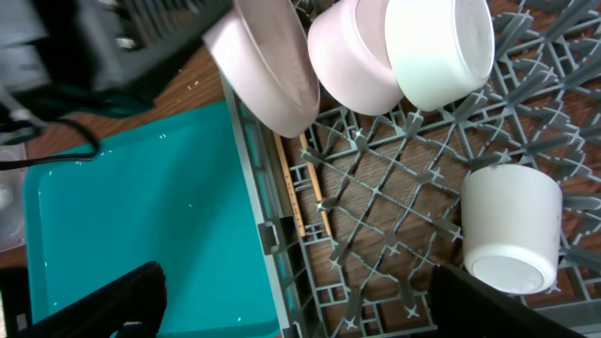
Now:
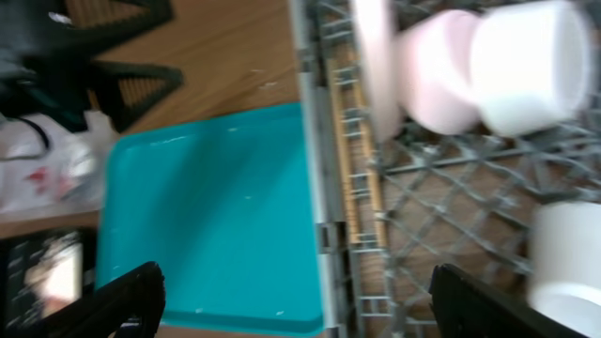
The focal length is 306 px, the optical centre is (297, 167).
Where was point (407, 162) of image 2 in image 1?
[342, 148]
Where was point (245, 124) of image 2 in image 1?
[175, 128]
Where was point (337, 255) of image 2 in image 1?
[285, 252]
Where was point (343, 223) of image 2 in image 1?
[289, 218]
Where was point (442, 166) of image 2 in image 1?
[375, 147]
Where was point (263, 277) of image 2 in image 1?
[217, 286]
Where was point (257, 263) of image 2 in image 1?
[209, 272]
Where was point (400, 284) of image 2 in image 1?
[352, 269]
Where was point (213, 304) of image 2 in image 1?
[169, 323]
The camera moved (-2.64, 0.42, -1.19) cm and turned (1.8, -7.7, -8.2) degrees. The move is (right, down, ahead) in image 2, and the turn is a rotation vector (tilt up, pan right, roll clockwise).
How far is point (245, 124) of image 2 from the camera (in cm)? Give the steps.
Match in image 1: (175, 128)
Lens distortion: small
Without the rotation = (175, 128) rotated by (-1.8, 7.7, 8.2) degrees = (226, 126)
Parallax in x = 226 - 245 = -19 px
Pixels from centre = 226 - 297 = -71 px
Depth = (focal length · move right - pixels from centre · move ahead) / parallax = (306 · (-2.64) - (-71) · (-1.19)) / (-19) = (-807.84 - 84.49) / (-19) = -892.33 / (-19) = 47.0 cm
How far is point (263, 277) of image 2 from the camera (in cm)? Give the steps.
Match in image 1: (217, 286)
Lens distortion: small
Without the rotation = (217, 286) rotated by (-1.8, 7.7, 8.2) degrees = (242, 284)
Parallax in x = 242 - 263 = -21 px
Pixels from centre = 242 - 297 = -55 px
Depth = (focal length · move right - pixels from centre · move ahead) / parallax = (306 · (-2.64) - (-55) · (-1.19)) / (-21) = (-807.84 - 65.45) / (-21) = -873.29 / (-21) = 41.6 cm
